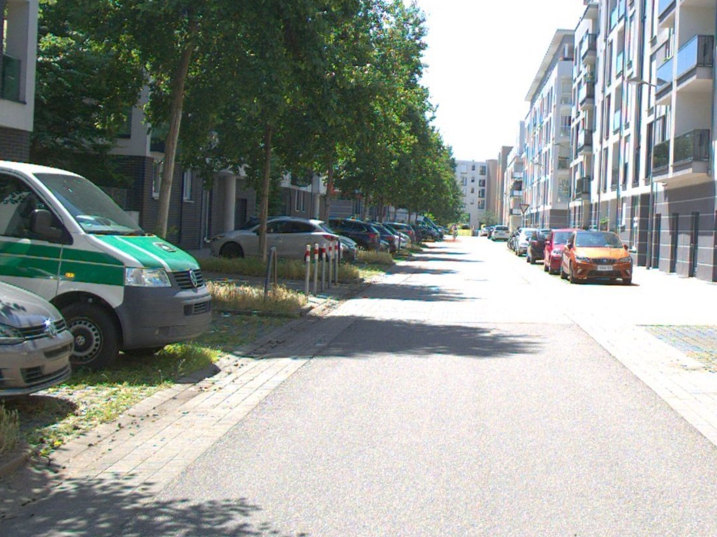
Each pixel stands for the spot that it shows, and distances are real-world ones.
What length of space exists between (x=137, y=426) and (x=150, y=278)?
244cm

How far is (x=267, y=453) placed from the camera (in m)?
7.10

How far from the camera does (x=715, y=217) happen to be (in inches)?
1236

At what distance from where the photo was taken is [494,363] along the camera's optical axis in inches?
465

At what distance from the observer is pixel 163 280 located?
1063 centimetres

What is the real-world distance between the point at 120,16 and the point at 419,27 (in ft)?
115

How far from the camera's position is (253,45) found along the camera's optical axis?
1747 centimetres

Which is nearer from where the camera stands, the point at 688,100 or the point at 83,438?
the point at 83,438

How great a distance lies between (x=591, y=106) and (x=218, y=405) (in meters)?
59.2

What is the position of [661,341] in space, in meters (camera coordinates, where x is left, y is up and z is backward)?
(-4.17, -0.97, -14.27)

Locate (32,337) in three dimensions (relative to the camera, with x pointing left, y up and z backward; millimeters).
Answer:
(2376, -477, -8091)

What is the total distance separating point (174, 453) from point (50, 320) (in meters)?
1.99

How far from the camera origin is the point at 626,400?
30.5 ft

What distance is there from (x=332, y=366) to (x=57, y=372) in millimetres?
3574

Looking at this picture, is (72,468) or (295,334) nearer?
(72,468)

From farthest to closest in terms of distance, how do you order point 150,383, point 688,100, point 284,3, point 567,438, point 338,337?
point 688,100 > point 284,3 > point 338,337 > point 150,383 > point 567,438

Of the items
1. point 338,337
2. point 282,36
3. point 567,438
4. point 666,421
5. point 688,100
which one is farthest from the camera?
point 688,100

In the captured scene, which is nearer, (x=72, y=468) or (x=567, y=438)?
(x=72, y=468)

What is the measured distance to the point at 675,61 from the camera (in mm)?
35693

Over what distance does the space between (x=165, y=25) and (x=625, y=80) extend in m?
37.5

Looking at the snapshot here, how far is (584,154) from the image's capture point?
67.2m

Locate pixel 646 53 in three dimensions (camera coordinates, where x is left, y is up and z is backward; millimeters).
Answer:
(-12560, 8947, -44935)

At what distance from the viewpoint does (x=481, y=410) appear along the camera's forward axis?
876 centimetres
